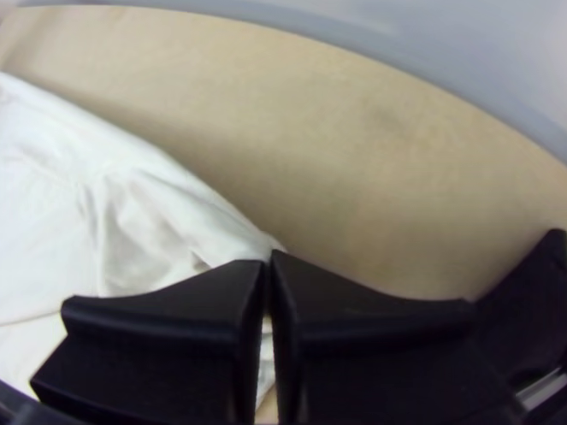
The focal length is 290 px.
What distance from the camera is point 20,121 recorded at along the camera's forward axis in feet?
0.723

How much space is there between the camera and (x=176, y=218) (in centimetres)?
15.1

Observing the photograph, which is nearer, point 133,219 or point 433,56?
point 133,219

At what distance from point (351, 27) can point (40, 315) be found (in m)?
0.391

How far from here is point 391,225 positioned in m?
0.159

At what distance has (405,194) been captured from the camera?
160 millimetres

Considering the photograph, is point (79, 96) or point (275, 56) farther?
point (79, 96)

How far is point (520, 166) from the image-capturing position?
147mm

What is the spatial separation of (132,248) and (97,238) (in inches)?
1.47

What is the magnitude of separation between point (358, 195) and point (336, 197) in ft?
0.042

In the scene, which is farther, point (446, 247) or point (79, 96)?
point (79, 96)

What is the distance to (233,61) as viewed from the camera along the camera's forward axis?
19.0cm

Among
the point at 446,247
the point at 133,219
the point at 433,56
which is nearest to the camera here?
the point at 446,247

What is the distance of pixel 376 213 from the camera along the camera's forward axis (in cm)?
16.1

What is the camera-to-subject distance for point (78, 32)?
24.0cm

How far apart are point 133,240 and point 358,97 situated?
17.0cm

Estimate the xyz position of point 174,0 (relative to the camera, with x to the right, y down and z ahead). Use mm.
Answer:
(-123, -237, 250)

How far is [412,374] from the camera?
3.6 cm

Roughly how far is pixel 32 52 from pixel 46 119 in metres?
0.199

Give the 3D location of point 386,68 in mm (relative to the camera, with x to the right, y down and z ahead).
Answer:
(70, -94, 171)

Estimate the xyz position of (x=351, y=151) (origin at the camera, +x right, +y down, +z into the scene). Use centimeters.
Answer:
(4.1, -3.5, 16.8)

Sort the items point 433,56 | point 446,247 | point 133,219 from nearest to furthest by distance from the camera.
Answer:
point 446,247, point 133,219, point 433,56

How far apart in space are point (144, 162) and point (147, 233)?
4.4 centimetres
